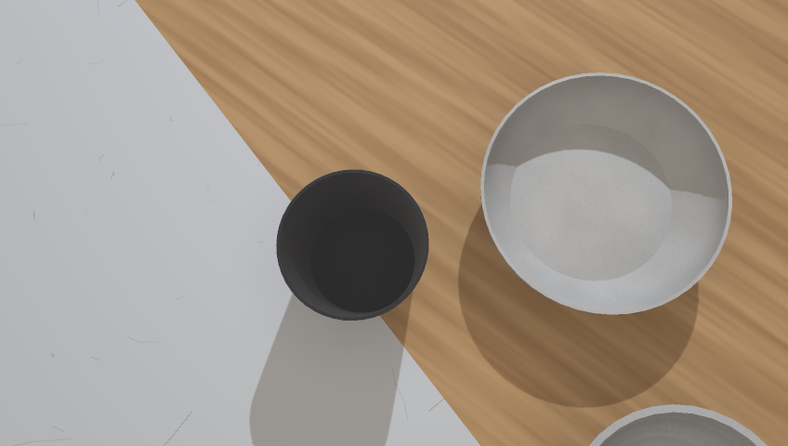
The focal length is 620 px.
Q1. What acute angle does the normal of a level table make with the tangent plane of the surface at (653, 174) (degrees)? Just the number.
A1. 90

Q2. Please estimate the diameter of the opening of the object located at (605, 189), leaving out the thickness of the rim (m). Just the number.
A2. 0.102

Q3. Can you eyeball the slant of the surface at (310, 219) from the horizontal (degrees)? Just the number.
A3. 85

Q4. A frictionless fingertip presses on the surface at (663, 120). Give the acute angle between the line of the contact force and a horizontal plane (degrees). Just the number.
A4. 34

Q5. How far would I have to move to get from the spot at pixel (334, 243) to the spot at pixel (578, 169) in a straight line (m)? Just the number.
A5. 0.118

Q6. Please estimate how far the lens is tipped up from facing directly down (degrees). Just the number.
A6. 11

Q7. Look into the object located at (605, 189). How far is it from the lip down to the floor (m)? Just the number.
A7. 0.022

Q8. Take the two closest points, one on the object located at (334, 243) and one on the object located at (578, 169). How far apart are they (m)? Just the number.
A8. 0.027

